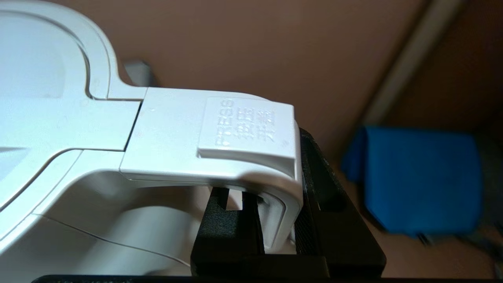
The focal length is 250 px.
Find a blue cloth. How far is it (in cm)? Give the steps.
Location: (416, 168)
Opposite edges: (408, 234), (415, 130)
Size in pixels = sqrt((415 - 408)^2 + (234 - 130)^2) = 104 px
Real size: about 23.1 cm
Distance = focal length * real size / size in pixels = 250 * 23.1 / 104 = 55.5 cm
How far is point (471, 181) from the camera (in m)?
0.557
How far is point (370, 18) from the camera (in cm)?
40.6
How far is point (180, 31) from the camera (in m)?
0.377
